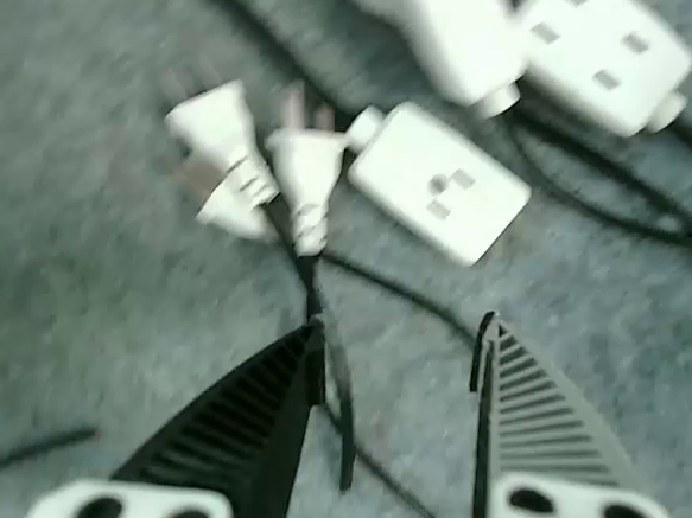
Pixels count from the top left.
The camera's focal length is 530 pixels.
Depth difference? pixel (267, 302) vs. pixel (578, 140). [centimeters] No need to be exact.
Answer:
3
Say the depth of pixel (600, 240). [centimeters] No need to be exact.
Answer:
18
Find the distance between pixel (379, 306) and the camera. [centimeters] No need to be exact.
Answer:
19
How far are pixel (379, 306) and pixel (600, 240) from each other in centimeters? No need to be exact.
Answer:
8
